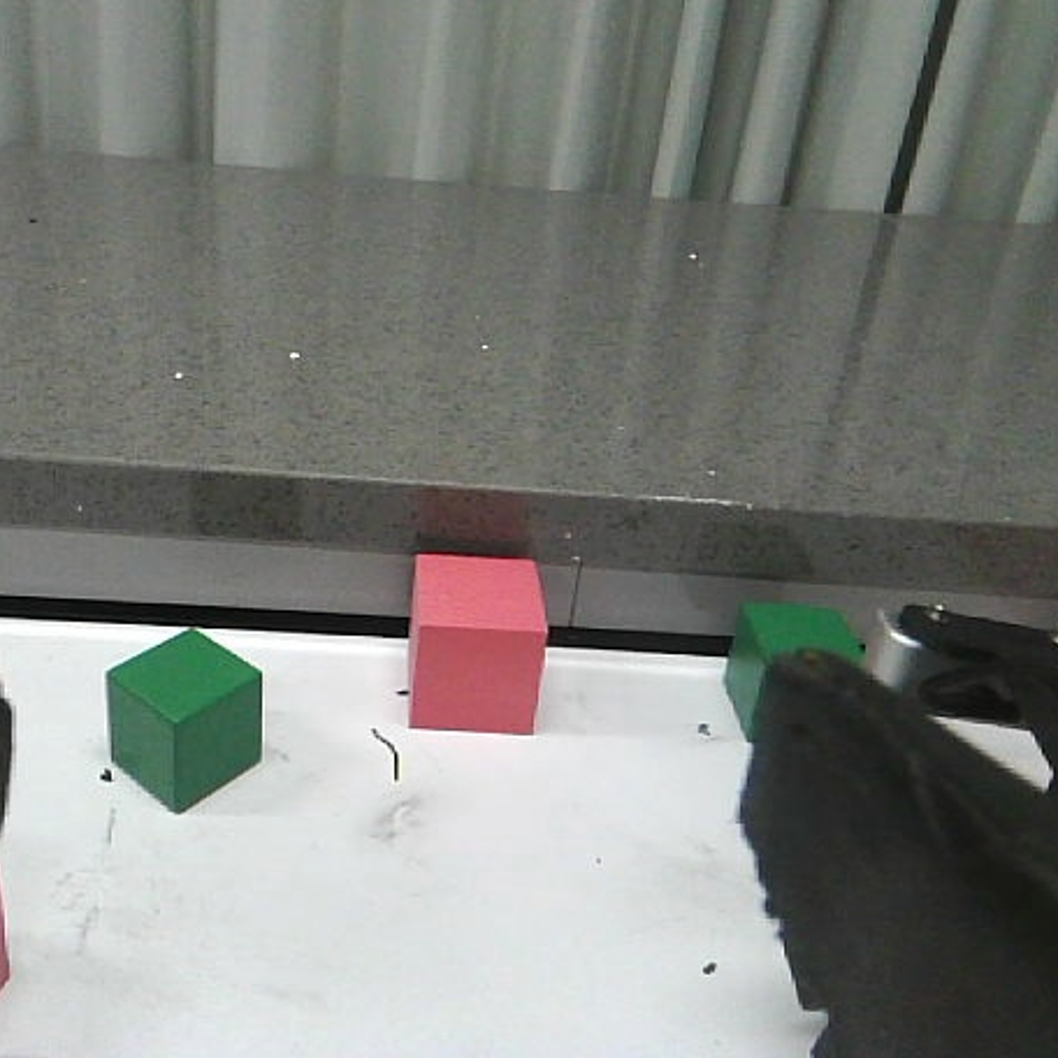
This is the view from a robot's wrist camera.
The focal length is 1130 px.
Q1. What's the actual width across the green cube at pixel x=186, y=718?
A1. Roughly 77 millimetres.

Q2. Say how far the pink cube at pixel x=476, y=643 is from the green cube at pixel x=186, y=718.
A2. Roughly 133 millimetres.

